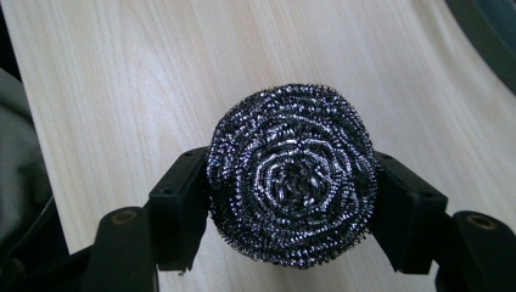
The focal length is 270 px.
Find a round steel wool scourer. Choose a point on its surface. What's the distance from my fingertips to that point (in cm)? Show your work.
Where the fingertips would meet: at (278, 161), depth ~ 11.2 cm
Round steel wool scourer: at (292, 169), depth ~ 6.6 cm
Ahead = object depth - fingertip depth = 6.6 - 11.2 = -4.6 cm
Right of the fingertips ~ 0.0 cm
Down from the fingertips ~ -0.1 cm
Straight-line distance = sqrt(ahead**2 + right**2 + down**2) = sqrt((-4.6)**2 + 0.0**2 + (-0.1)**2) = 4.6 cm
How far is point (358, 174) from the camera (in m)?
0.07
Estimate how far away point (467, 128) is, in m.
0.13
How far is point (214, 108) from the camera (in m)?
0.14
